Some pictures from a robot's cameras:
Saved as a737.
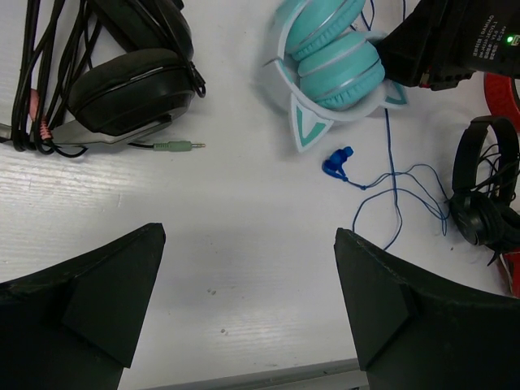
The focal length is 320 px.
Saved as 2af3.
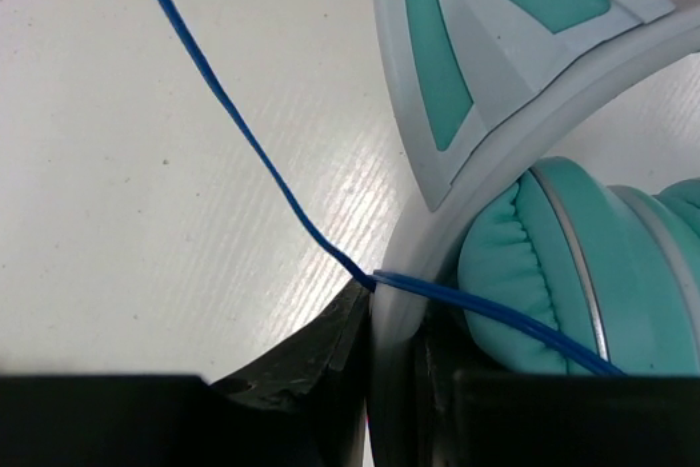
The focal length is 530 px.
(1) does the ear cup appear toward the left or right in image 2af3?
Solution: Right.
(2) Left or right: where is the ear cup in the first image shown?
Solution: Right.
